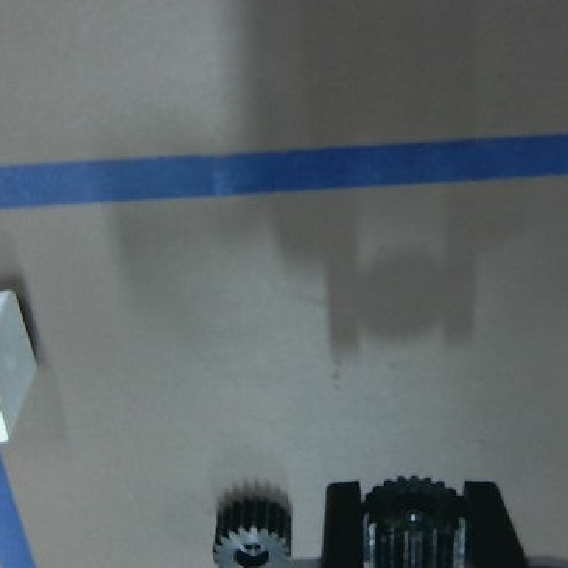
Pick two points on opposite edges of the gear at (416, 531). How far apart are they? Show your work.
True span ≈ 1.9 cm
Opposite edges: (366, 531), (464, 531)
Span in the image = 464 - 366 = 98 px
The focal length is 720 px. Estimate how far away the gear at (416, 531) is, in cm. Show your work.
Depth = focal length · true span / span in the image = 720 · 1.9 / 98 = 14.0 cm
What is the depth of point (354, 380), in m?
0.190
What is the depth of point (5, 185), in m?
0.161
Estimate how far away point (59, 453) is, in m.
0.193
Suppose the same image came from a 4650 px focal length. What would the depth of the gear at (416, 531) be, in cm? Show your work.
Depth = focal length · true span / span in the image = 4650 · 1.9 / 98 = 90.2 cm
